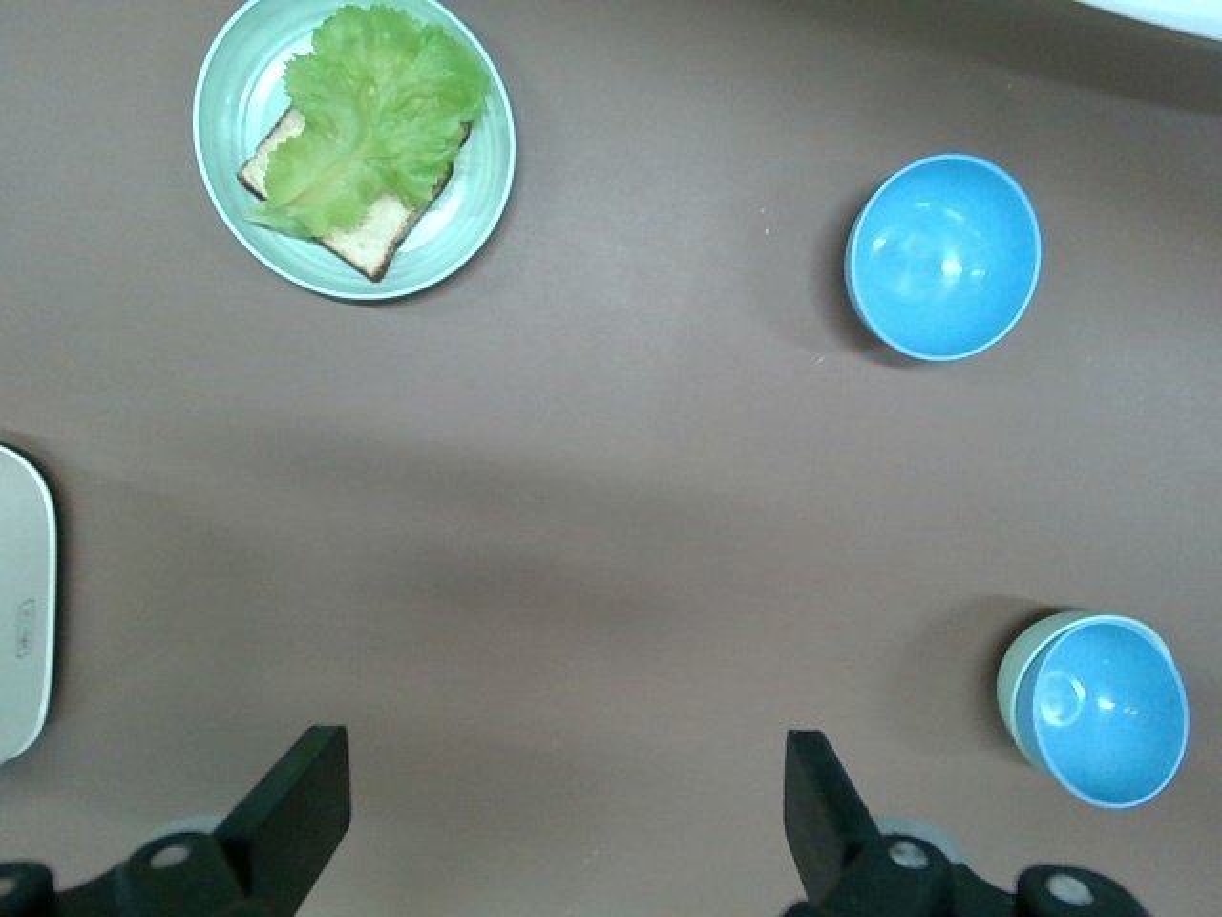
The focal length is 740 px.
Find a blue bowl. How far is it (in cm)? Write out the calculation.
Position in the image: (1106, 713)
Opposite edges: (1054, 776), (1164, 644)
Span in pixels = sqrt((1164 - 1054)^2 + (776 - 644)^2) = 172 px
Actual span: about 13.2 cm
Depth = focal length * actual span / span in pixels = 740 * 13.2 / 172 = 56.8 cm
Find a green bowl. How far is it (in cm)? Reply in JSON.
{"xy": [1011, 681], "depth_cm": 56.8}
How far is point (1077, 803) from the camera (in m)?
0.637
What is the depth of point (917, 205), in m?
0.519
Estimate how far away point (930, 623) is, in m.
0.590
